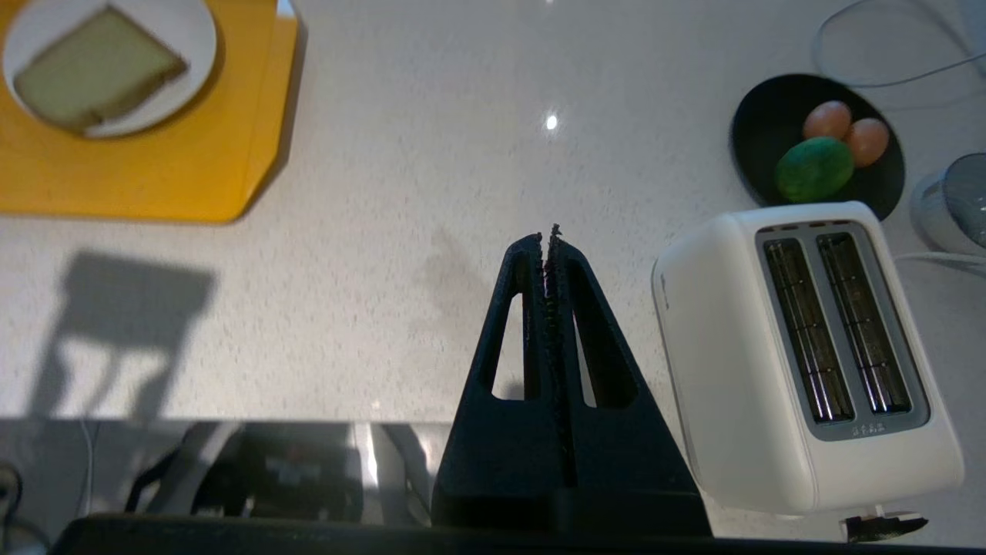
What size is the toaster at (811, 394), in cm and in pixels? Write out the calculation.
Real span ≈ 21.1 cm
Opposite edges: (772, 207), (835, 508)
Span in the image = √((835 − 772)² + (508 − 207)²) = 308 px
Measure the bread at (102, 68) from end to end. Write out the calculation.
Real span ≈ 13.1 cm
Opposite edges: (39, 116), (149, 34)
Span in the image = √((149 − 39)² + (116 − 34)²) = 137 px
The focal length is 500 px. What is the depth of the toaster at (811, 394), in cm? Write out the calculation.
Distance = focal length × real span ÷ span in the image = 500 × 21.1 ÷ 308 = 34.3 cm
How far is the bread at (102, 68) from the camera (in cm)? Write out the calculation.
Distance = focal length × real span ÷ span in the image = 500 × 13.1 ÷ 137 = 47.8 cm
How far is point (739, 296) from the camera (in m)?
0.361
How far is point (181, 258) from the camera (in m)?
0.480
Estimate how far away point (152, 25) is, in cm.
52.7
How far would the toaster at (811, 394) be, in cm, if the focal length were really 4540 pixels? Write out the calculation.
Distance = focal length × real span ÷ span in the image = 4540 × 21.1 ÷ 308 = 311.0 cm
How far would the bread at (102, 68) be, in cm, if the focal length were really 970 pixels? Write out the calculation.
Distance = focal length × real span ÷ span in the image = 970 × 13.1 ÷ 137 = 92.8 cm
